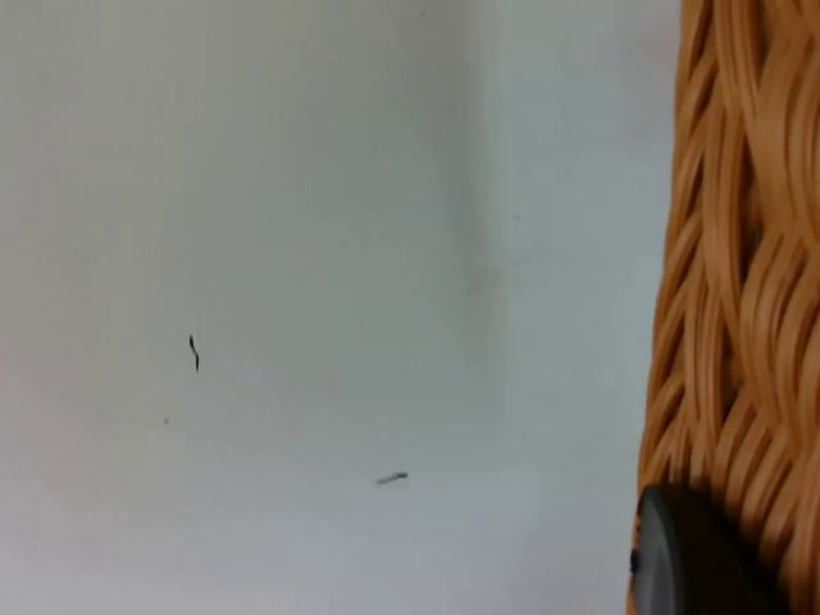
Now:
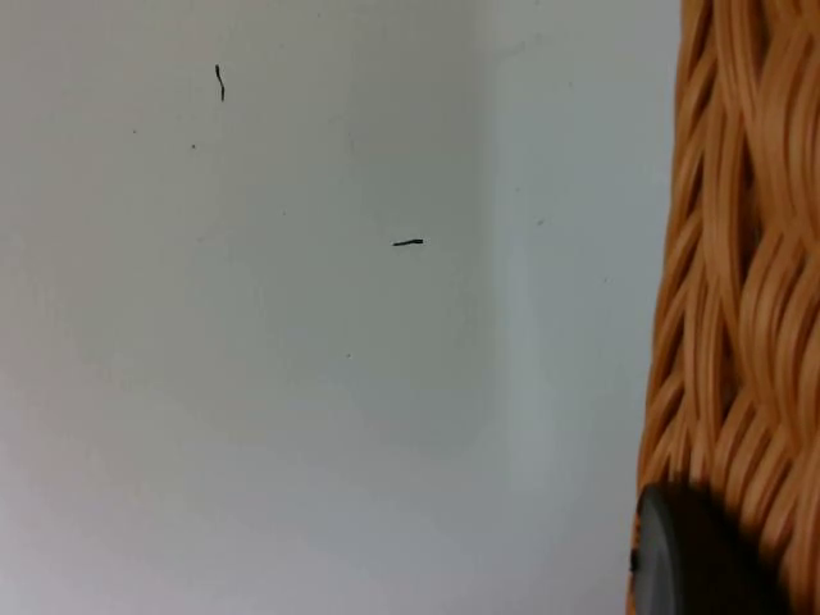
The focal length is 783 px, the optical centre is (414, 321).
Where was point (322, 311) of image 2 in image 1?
[304, 570]
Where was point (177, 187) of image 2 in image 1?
[146, 468]
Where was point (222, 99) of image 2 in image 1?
[197, 368]
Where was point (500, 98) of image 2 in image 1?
[482, 324]
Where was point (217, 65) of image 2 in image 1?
[191, 337]
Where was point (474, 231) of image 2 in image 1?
[460, 460]
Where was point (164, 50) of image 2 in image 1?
[131, 328]
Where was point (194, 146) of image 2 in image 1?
[164, 422]
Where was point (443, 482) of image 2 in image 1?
out of view
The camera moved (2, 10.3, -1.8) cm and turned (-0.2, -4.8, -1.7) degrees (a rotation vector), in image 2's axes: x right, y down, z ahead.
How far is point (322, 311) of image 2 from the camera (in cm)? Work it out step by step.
Match in image 1: (304, 570)
Lens distortion: small
Without the rotation = (304, 570) rotated by (0.2, 4.8, 1.7) degrees = (363, 563)
Shift in y = 563 − 311 = 252 px
Pixels from centre = 563 − 321 = 242 px
Depth = (focal length × move down − pixels from centre × move ahead) ÷ shift = (783 × 10.3 − 242 × (-1.8)) ÷ 252 = (8064.9 − (-435.6)) ÷ 252 = 8500.5 ÷ 252 = 33.7 cm
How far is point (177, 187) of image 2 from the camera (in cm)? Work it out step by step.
Match in image 1: (146, 468)
Lens distortion: small
Without the rotation = (146, 468) rotated by (0.2, 4.8, 1.7) degrees = (213, 455)
Shift in y = 455 − 187 = 268 px
Pixels from centre = 455 − 321 = 134 px
Depth = (focal length × move down − pixels from centre × move ahead) ÷ shift = (783 × 10.3 − 134 × (-1.8)) ÷ 268 = (8064.9 − (-241.2)) ÷ 268 = 8306.1 ÷ 268 = 31.0 cm
